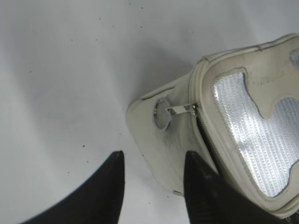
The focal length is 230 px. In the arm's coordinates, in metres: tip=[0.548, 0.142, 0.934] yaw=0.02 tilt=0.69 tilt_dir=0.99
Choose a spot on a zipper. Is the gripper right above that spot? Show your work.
Zipper: pixel (192, 108)
Where the gripper would land: (92, 157)
Gap right in the picture: about 0.043 m
Gap up in the picture: about 0.040 m
Picture right, in the arm's axes = (cos(yaw), sin(yaw)) = (cos(0.02), sin(0.02)) = (1.000, 0.020)
Picture up, in the arm's axes = (-sin(yaw), cos(yaw)) = (-0.020, 1.000)
Move = gap right * picture right + gap up * picture up = 0.043 * (1.000, 0.020) + 0.040 * (-0.020, 1.000) = (0.042, 0.041) m
New position = tip + move = (0.548, 0.142) + (0.042, 0.041) = (0.590, 0.183) m
Length of the move = sqrt(0.042^2 + 0.041^2) = 0.059 m
Lined up (within 0.02 m)? 0.059 >= 0.02, so no
